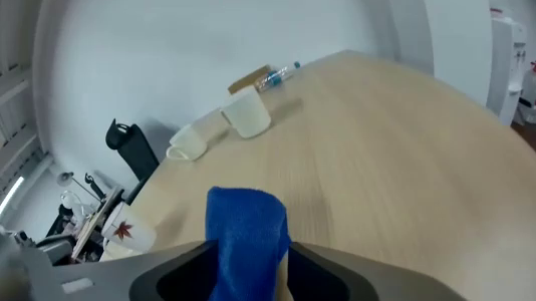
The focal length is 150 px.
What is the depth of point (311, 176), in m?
0.187
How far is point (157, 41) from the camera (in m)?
0.613
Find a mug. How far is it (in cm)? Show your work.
Pixel: (187, 143)
Endpoints: (173, 159), (198, 134)
Apparent size = √((198 - 173)² + (159 - 134)²) = 35 px
Real size ≈ 10.4 cm
Distance = focal length × real size / apparent size = 150 × 10.4 / 35 = 44.6 cm
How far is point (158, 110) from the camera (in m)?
0.934
